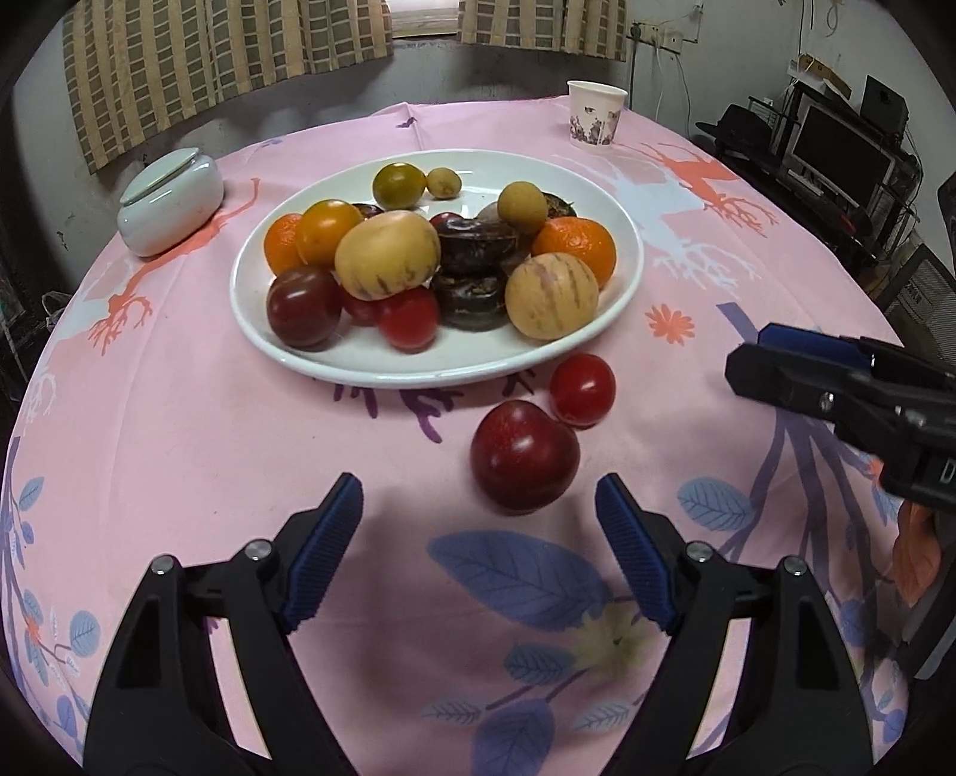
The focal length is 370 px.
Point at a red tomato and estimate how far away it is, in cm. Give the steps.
Position in the image: (582, 386)
Opposite edges: (582, 354), (582, 427)
Span in pixels = 427 - 354 = 73 px
True span: about 3.1 cm
Depth = focal length * true span / span in pixels = 370 * 3.1 / 73 = 15.7 cm
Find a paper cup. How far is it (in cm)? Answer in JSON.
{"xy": [596, 103], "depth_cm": 31.1}
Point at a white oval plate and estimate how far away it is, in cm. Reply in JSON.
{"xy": [357, 357], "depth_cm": 17.0}
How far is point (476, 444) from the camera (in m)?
0.130
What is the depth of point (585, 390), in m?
0.147
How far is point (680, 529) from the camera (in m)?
0.131
